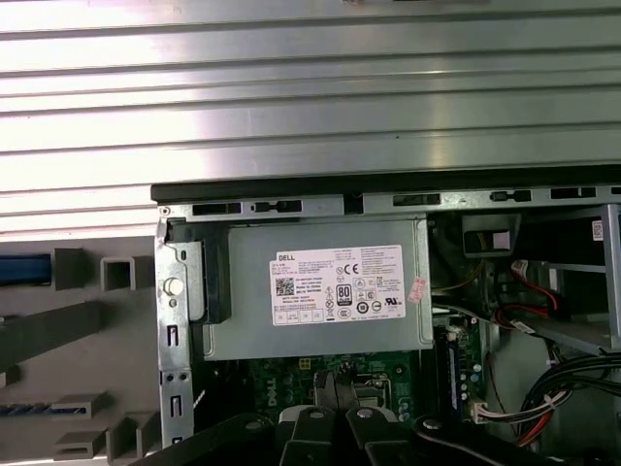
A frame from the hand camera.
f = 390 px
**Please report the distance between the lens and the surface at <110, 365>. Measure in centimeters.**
36.7 cm

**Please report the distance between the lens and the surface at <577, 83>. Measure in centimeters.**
39.1 cm

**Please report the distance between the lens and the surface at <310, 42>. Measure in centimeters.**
38.5 cm

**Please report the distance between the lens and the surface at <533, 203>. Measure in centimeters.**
21.7 cm

